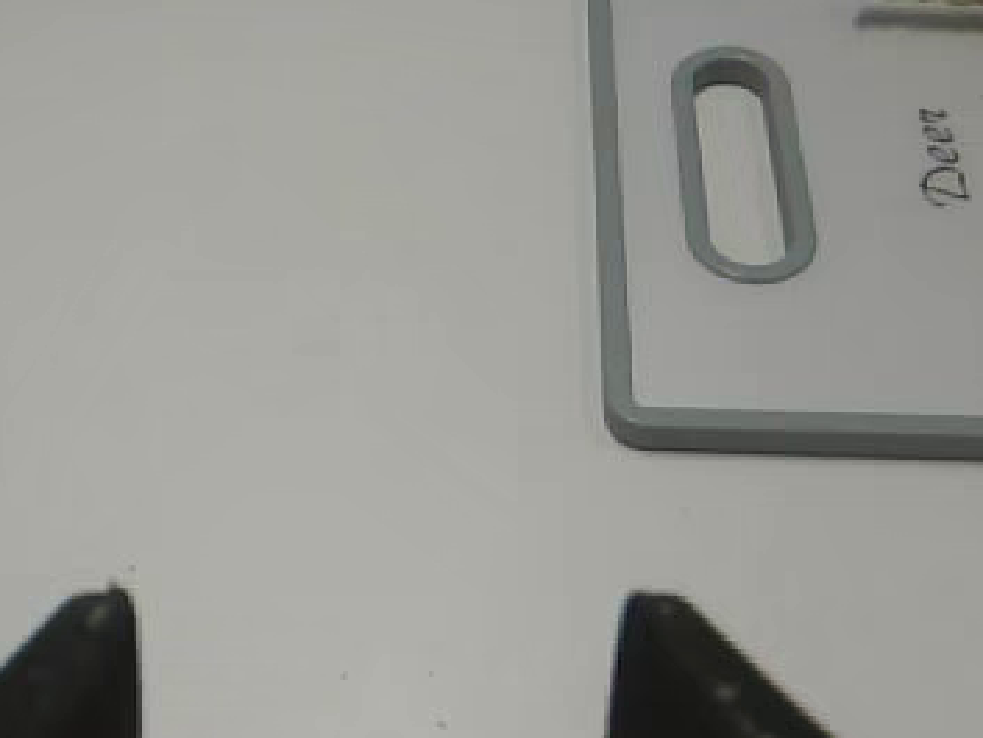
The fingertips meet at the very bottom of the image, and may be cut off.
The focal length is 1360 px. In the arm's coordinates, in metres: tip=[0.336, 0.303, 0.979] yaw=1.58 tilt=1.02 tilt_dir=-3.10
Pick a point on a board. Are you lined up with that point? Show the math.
Board: at (845, 427)
Going straight down, the gripper lands: below the image
Gap right in the image ≈ 0.127 m
Gap up in the image ≈ 0.171 m
Image right, in the arm's axes = (cos(yaw), sin(yaw)) = (cos(1.58), sin(1.58)) = (-0.009, 1.000)
Image up, in the arm's axes = (-sin(yaw), cos(yaw)) = (-1.000, -0.009)
Move = gap right × image right + gap up × image up = 0.127 × (-0.009, 1.000) + 0.171 × (-1.000, -0.009) = (-0.172, 0.125) m
Goal = tip + move = (0.336, 0.303) + (-0.172, 0.125) = (0.164, 0.428) m
Length of the move = √((-0.172)² + 0.125²) = 0.213 m
Lined up (within 0.02 m)? 0.213 ≥ 0.02, so no
